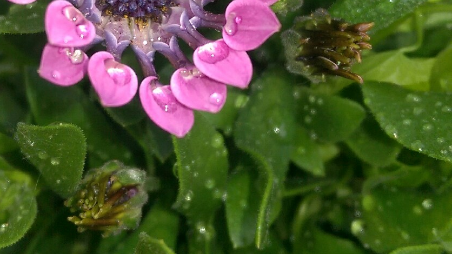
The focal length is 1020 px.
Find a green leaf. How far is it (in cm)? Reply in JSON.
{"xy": [267, 143], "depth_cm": 19.5}
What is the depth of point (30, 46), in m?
0.216
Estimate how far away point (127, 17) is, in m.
0.185
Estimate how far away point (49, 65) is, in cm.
16.3
